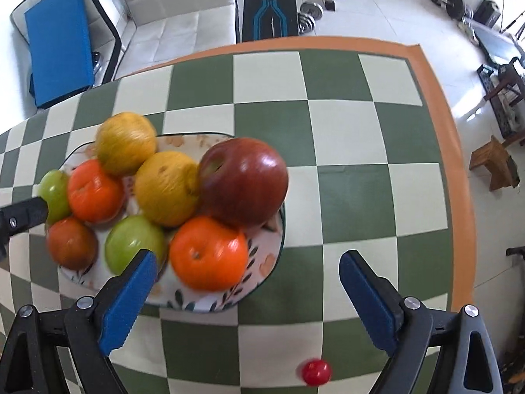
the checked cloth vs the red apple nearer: the red apple
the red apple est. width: 0.06 metres
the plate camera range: 0.19 metres
